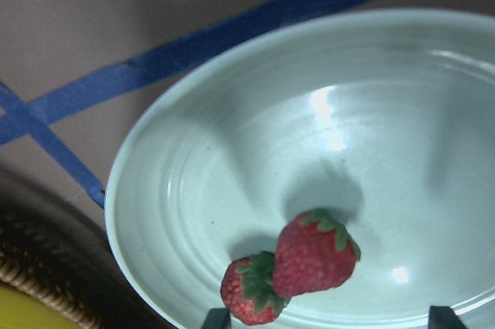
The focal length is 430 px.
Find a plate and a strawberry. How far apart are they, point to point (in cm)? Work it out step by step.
Plate: pixel (429, 125), depth ≈ 13.6 cm
Strawberry: pixel (317, 252), depth ≈ 16.1 cm
Gap across the image ≈ 5.5 cm
Depth gap = 16.1 - 13.6 = 2.5 cm
Straight-line distance = √(gap across the image² + depth gap²) = √(5.5² + 2.5²) = 6.0 cm
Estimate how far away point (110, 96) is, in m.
0.143
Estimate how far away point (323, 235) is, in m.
0.163
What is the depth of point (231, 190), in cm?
16.2
